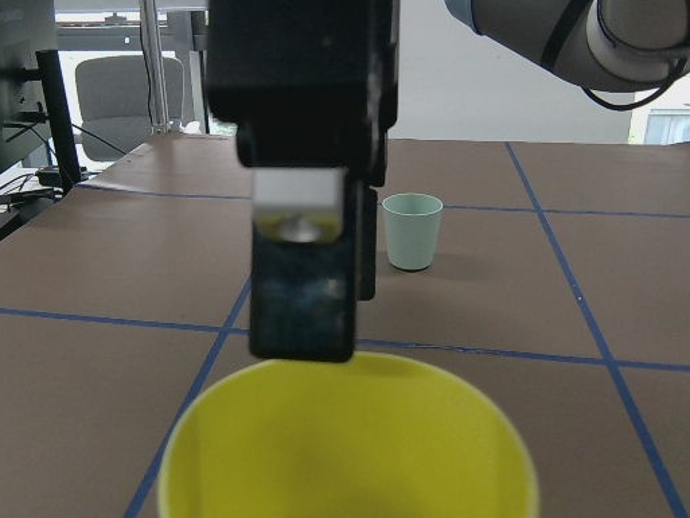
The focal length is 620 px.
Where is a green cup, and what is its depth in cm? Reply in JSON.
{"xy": [412, 214], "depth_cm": 77.8}
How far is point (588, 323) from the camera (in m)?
0.694
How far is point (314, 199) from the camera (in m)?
0.115
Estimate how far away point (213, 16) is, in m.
0.105
